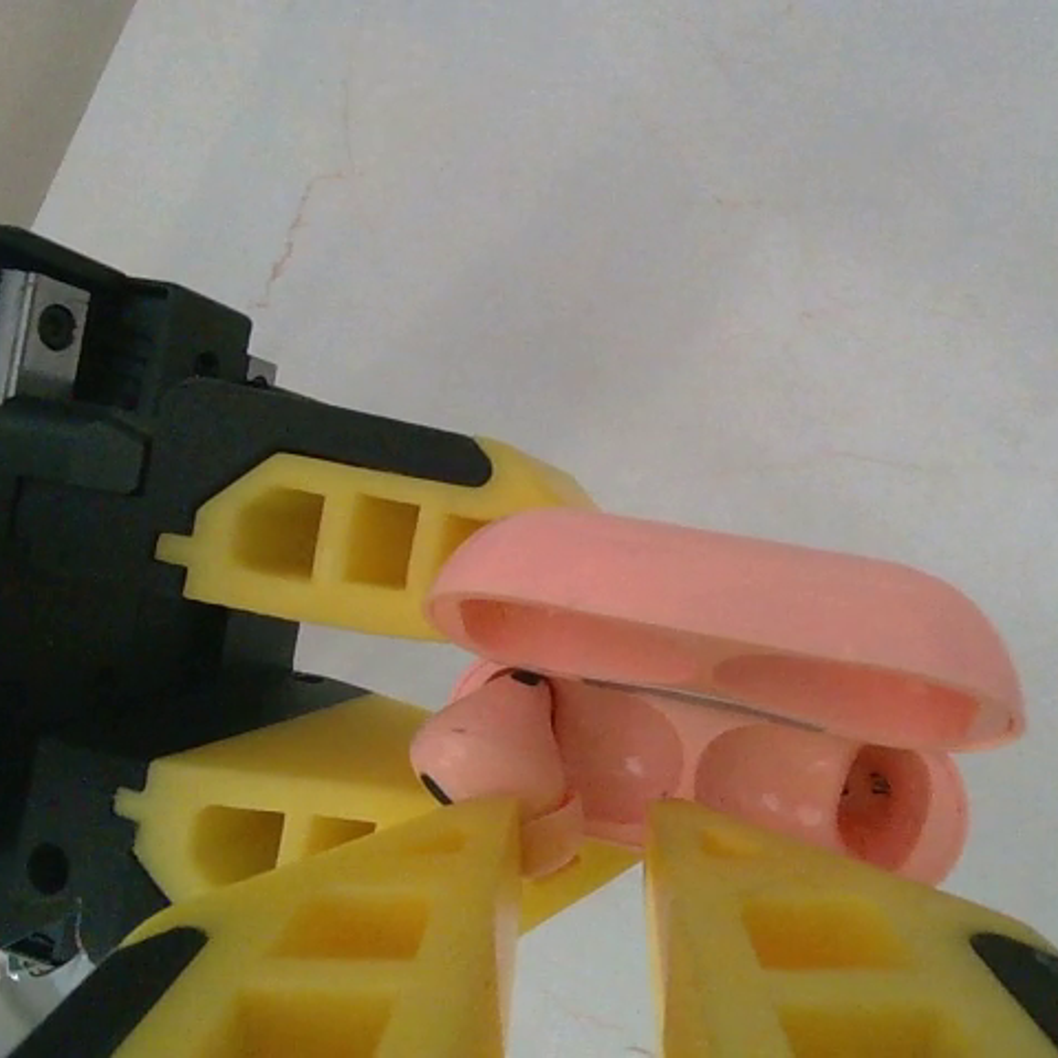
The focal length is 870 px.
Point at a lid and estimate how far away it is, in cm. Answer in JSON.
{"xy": [843, 644], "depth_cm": 7.8}
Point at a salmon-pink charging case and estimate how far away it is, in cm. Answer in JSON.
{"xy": [787, 688], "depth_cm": 9.3}
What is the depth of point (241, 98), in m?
0.41
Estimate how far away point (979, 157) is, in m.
0.25
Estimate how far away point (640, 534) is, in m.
0.09
